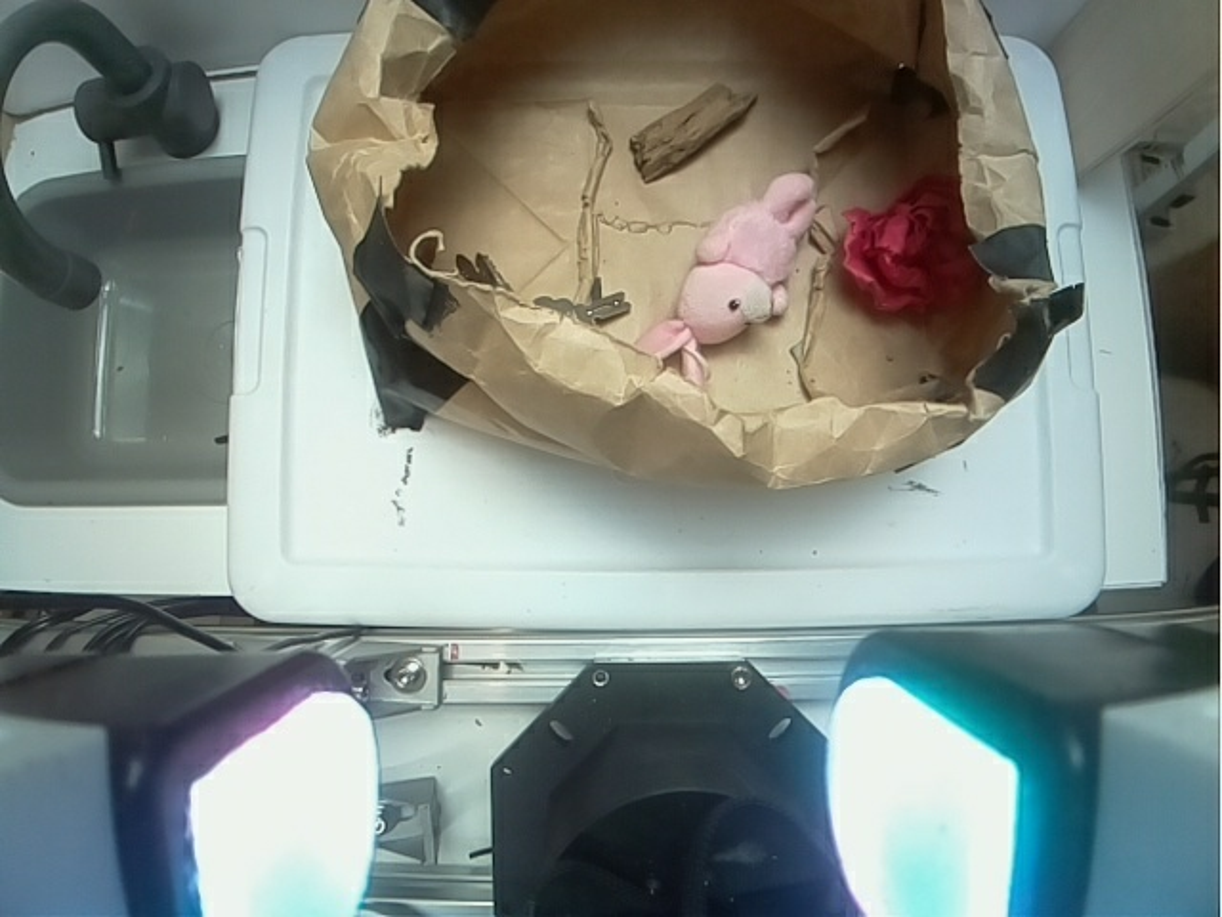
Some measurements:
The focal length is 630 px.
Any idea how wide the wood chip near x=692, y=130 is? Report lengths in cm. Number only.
2.3
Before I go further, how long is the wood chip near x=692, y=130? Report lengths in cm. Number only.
6.5
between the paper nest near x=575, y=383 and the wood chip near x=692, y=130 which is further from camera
wood chip
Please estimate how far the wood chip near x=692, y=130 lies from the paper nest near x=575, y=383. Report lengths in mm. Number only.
180
